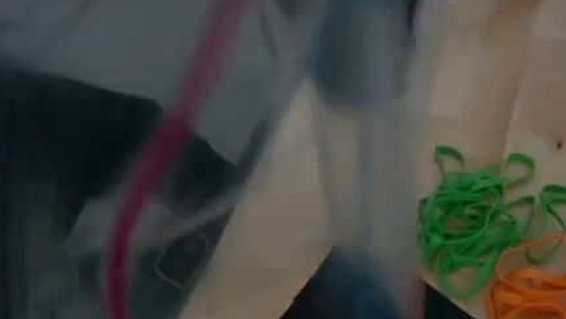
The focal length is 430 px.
How far off is pixel column 539, row 73 from whoever took this picture? Use a full sentence. -> Pixel column 539, row 73 has a depth from the camera of 36.0 cm.
Find the difference in distance from the camera, pixel column 436, row 157 versus pixel column 511, row 295. Use a full sentence. -> The depth of pixel column 436, row 157 minus the depth of pixel column 511, row 295 comes out to 8.9 cm.
What's the camera depth reading for pixel column 540, row 12? Use a full sentence. -> Pixel column 540, row 12 appears at a camera distance of 39.9 cm.
Quick one: depth of pixel column 499, row 277? Use a full sentence. -> Looking through the camera, pixel column 499, row 277 is about 27.1 cm away.
How far off is pixel column 427, row 111 from whoever took this picture? Use a full sentence. -> The image puts pixel column 427, row 111 at a depth of 37.4 cm.
Find the depth of pixel column 452, row 294. Use a full sentence. -> The camera sees pixel column 452, row 294 at a depth of 27.8 cm.
what's the real distance pixel column 436, row 157 to pixel column 499, row 277
Use a full sentence. -> Pixel column 436, row 157 and pixel column 499, row 277 sit about 11.0 cm from each other.
how far between pixel column 539, row 73 and pixel column 540, row 12
Use a full sentence. -> The distance of pixel column 539, row 73 from pixel column 540, row 12 is about 7.9 cm.
